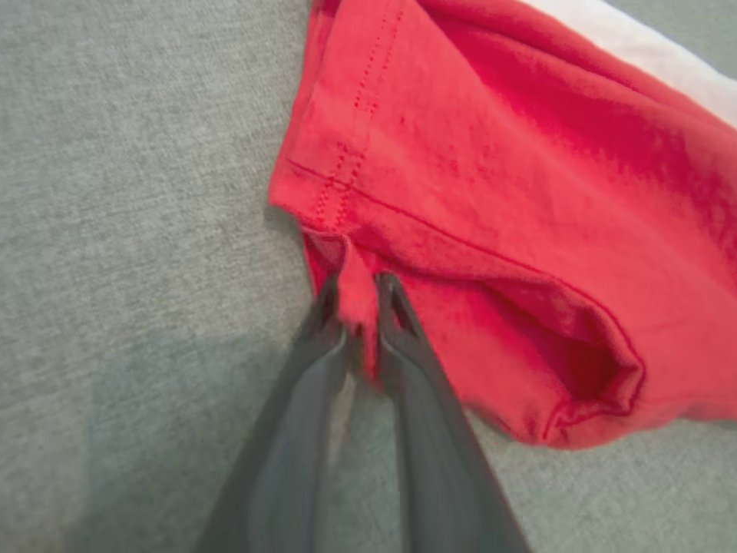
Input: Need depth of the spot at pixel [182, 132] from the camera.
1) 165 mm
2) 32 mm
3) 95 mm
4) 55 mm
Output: 3
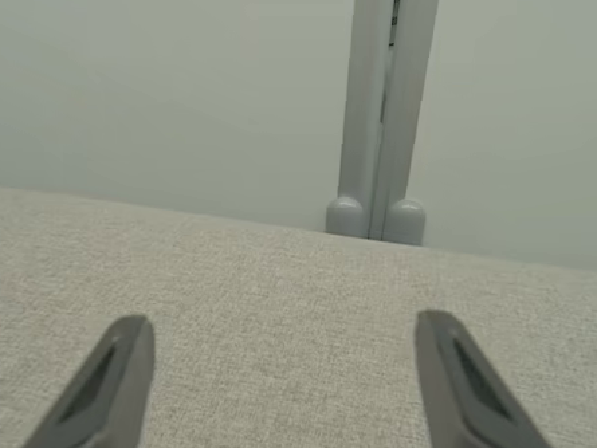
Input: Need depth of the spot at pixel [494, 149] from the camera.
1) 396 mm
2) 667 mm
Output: 2
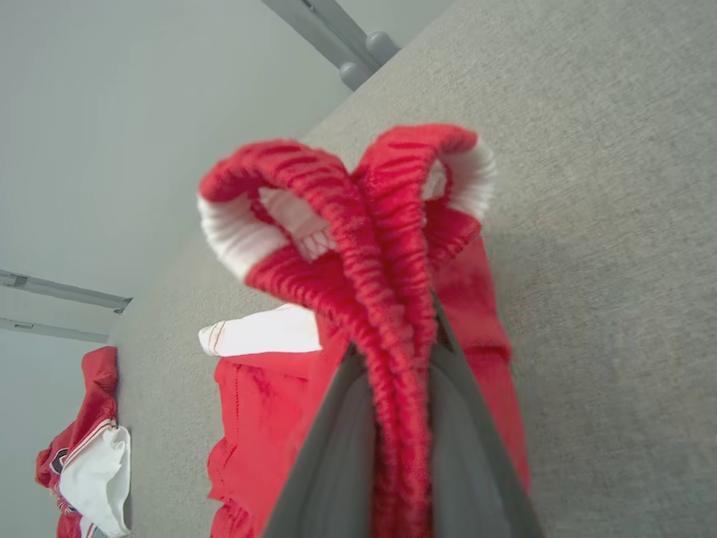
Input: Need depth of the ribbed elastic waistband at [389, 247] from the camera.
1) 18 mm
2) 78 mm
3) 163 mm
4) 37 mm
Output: 2
